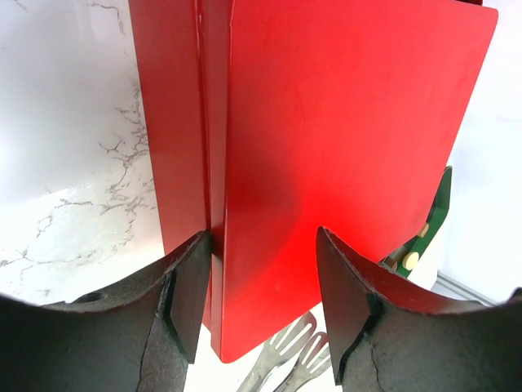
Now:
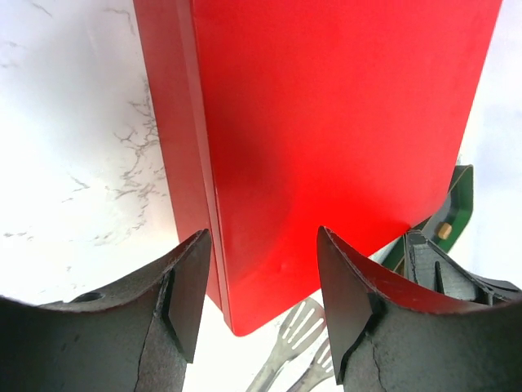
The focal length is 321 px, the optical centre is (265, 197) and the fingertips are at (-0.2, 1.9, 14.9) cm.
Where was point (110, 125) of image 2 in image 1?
[95, 134]
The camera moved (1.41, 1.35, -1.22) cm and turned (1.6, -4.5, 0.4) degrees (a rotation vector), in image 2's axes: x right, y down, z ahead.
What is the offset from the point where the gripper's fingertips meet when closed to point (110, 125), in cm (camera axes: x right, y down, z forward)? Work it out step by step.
In image 1: (95, 134)
Lens distortion: small
With the camera's turn undone = (95, 134) rotated by (-1.6, 4.5, -0.4) degrees = (126, 146)
Parallax in y = 146 - 125 = 21 px
Pixels from centre = 146 - 197 = -51 px
Depth = (focal length * move down - pixels from centre * move ahead) / parallax = (321 * 1.35 - (-51) * (-1.22)) / 21 = (433.35 - 62.22) / 21 = 371.13 / 21 = 17.7 cm
Right of the camera = (x - centre x) * depth / focal length = (110 - 265) * 17.7 / 321 = -8.5 cm
Down from the camera = (y - centre y) * depth / focal length = (125 - 197) * 17.7 / 321 = -4.0 cm
Offset = (right, down, depth) - fingertips = (-8.5, -4.0, 17.7) - (-0.2, 1.9, 14.9) = (-8.3, -5.9, 2.8) cm
Between the fingers? no
